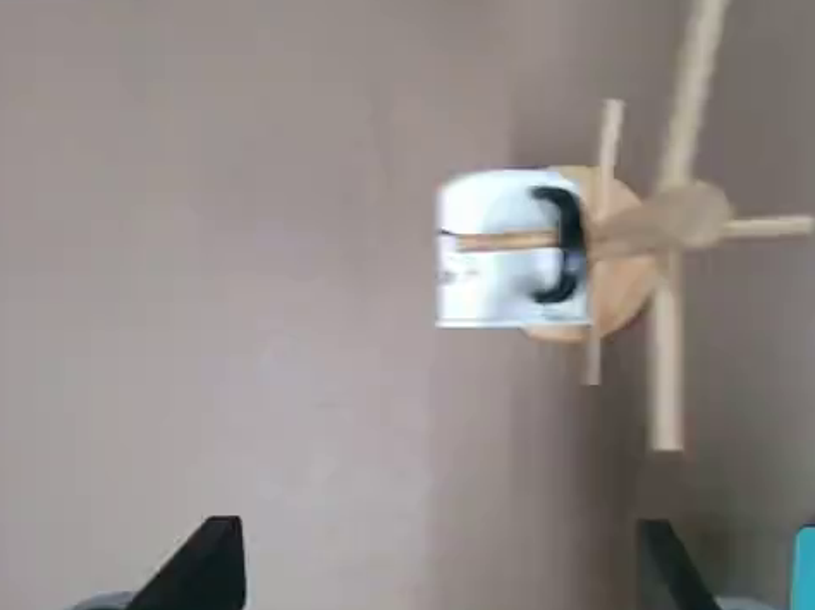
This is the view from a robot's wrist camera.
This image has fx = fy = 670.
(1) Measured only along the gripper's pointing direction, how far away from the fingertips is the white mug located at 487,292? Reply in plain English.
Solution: The forward distance from the fingertips along the approach axis to the white mug located at 487,292 is 20.1 centimeters.
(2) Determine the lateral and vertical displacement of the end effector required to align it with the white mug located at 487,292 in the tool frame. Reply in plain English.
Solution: The sideways and vertical offset from the gripper's axis to the white mug located at 487,292 is 0.9 centimeters to the right and 3.6 centimeters up.
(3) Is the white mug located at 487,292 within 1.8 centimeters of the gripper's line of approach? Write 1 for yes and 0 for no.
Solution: 0
